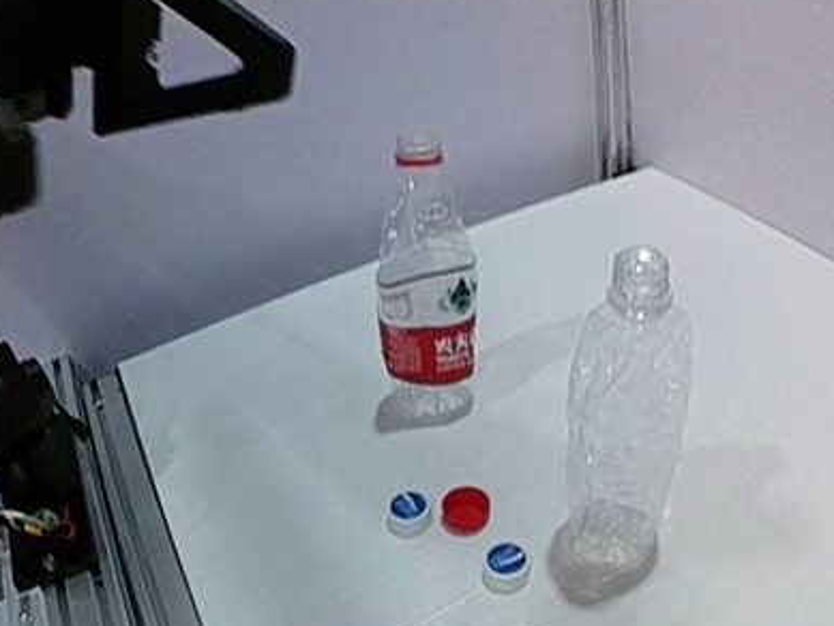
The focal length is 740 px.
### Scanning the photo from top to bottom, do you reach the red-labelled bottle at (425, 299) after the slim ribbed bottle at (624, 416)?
no

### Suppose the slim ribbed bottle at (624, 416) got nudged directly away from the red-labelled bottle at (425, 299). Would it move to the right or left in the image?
right

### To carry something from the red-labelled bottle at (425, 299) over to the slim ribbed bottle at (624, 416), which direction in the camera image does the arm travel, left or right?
right

